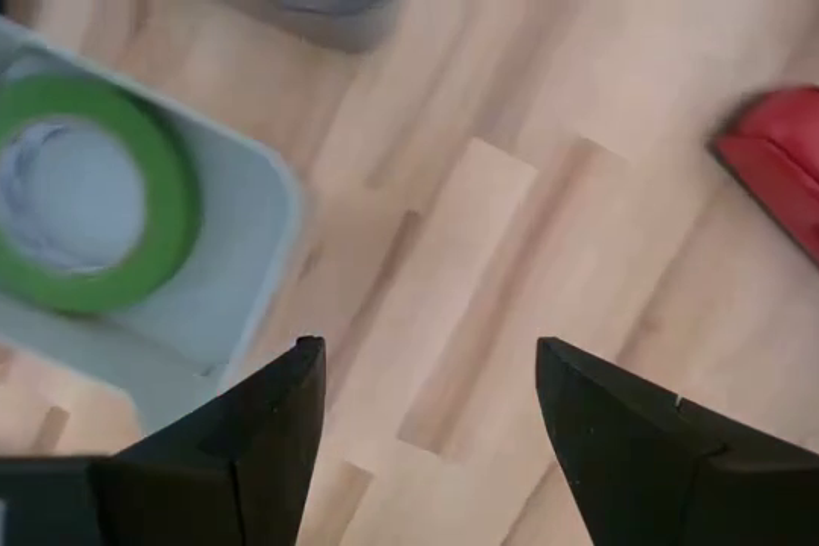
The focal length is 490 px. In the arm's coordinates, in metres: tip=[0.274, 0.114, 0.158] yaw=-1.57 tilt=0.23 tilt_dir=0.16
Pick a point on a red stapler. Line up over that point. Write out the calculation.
Red stapler: at (792, 146)
Spot straight below the gripper: (421, 276)
Error right in the picture ≈ 0.171 m
Error up in the picture ≈ 0.066 m
Picture right, in the arm's axes = (cos(yaw), sin(yaw)) = (cos(-1.57), sin(-1.57)) = (0.001, -1.000)
Picture up, in the arm's axes = (-sin(yaw), cos(yaw)) = (1.000, 0.001)
Move = error right × picture right + error up × picture up = 0.171 × (0.001, -1.000) + 0.066 × (1.000, 0.001) = (0.066, -0.171) m
Target = tip + move = (0.274, 0.114) + (0.066, -0.171) = (0.340, -0.057) m
Distance to move = √(0.066² + (-0.171)²) = 0.183 m
Lined up before the move (within 0.02 m)? 0.183 ≥ 0.02, so no
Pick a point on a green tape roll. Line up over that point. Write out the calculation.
Green tape roll: at (72, 287)
Spot straight below the gripper: (421, 276)
Error right in the picture ≈ -0.182 m
Error up in the picture ≈ -0.002 m
Picture right, in the arm's axes = (cos(yaw), sin(yaw)) = (cos(-1.57), sin(-1.57)) = (0.001, -1.000)
Picture up, in the arm's axes = (-sin(yaw), cos(yaw)) = (1.000, 0.001)
Move = error right × picture right + error up × picture up = -0.182 × (0.001, -1.000) + (-0.002) × (1.000, 0.001) = (-0.002, 0.182) m
Target = tip + move = (0.274, 0.114) + (-0.002, 0.182) = (0.272, 0.296) m
Distance to move = √((-0.002)² + 0.182²) = 0.182 m
Lined up before the move (within 0.02 m)? 0.182 ≥ 0.02, so no
